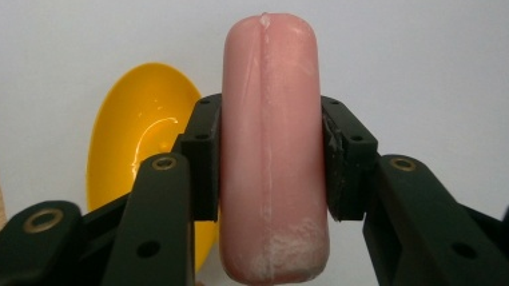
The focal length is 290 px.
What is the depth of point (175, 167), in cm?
7.5
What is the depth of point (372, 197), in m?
0.079
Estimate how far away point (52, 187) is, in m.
0.207
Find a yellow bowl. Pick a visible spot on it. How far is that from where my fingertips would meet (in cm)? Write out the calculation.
Where the fingertips would meet: at (261, 113), depth ~ 10.8 cm
Yellow bowl: at (135, 139), depth ~ 18.9 cm
Ahead = object depth - fingertip depth = 18.9 - 10.8 = 8.1 cm
Right of the fingertips ~ -7.9 cm
Down from the fingertips ~ 1.4 cm
Total distance = sqrt(ahead**2 + right**2 + down**2) = sqrt(8.1**2 + (-7.9)**2 + 1.4**2) = 11.4 cm
